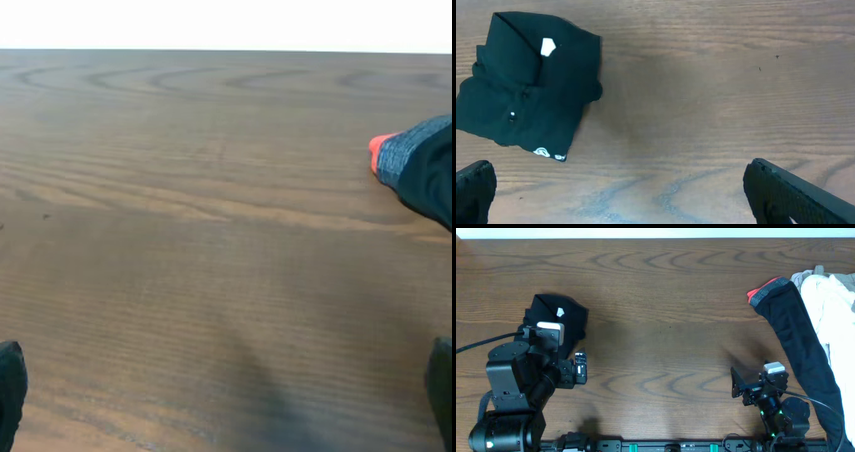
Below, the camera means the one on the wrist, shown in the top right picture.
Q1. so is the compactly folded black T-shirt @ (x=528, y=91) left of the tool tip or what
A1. yes

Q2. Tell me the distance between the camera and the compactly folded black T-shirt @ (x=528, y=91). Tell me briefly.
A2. It's about 37.1 centimetres away.

